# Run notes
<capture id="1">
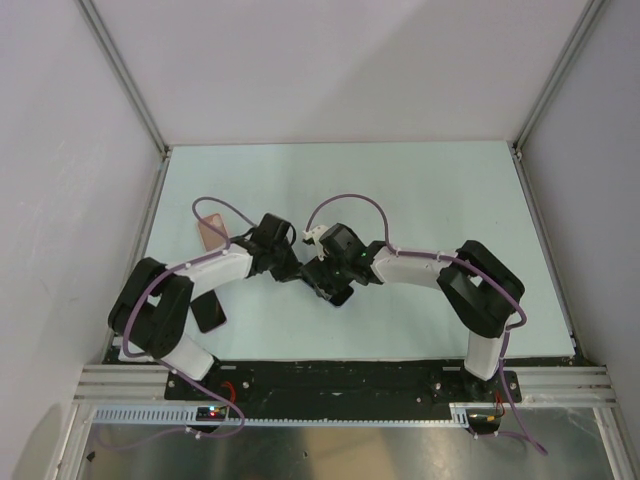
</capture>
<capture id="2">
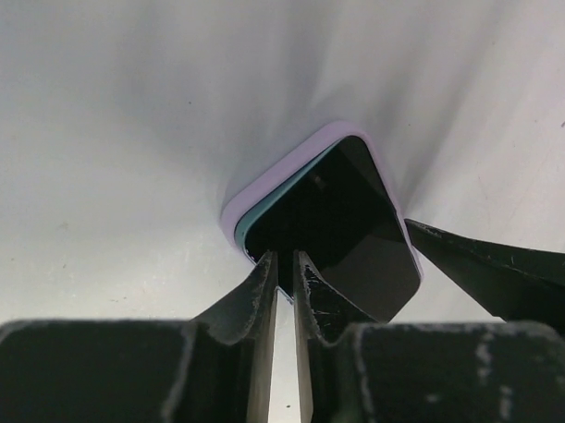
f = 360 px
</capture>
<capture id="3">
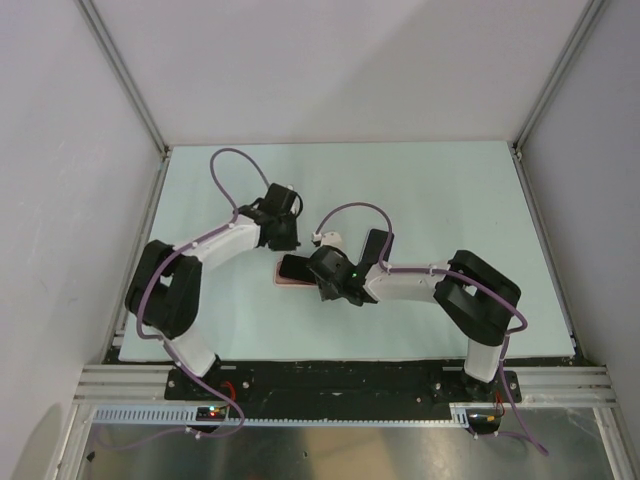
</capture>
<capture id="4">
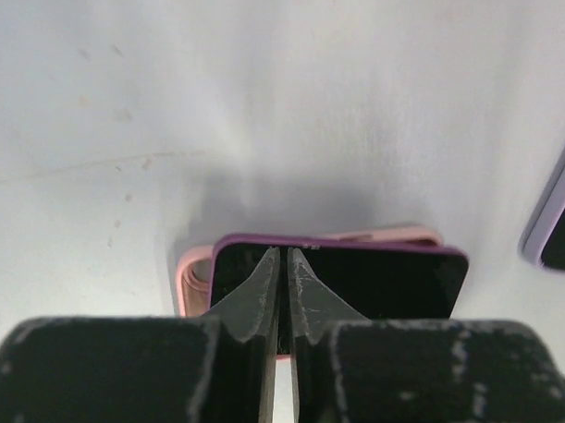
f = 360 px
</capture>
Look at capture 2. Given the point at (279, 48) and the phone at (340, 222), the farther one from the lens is the phone at (340, 222).
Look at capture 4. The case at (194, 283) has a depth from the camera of twenty centimetres.
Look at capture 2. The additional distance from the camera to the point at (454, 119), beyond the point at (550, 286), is five centimetres.
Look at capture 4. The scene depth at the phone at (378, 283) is twenty centimetres.
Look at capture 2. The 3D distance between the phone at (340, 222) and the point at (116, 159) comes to ten centimetres.
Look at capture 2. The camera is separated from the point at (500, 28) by seventeen centimetres.
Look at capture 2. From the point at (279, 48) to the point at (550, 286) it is fourteen centimetres.
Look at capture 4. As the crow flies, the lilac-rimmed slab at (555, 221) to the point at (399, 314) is eleven centimetres.
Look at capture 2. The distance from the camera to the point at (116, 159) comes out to twelve centimetres.
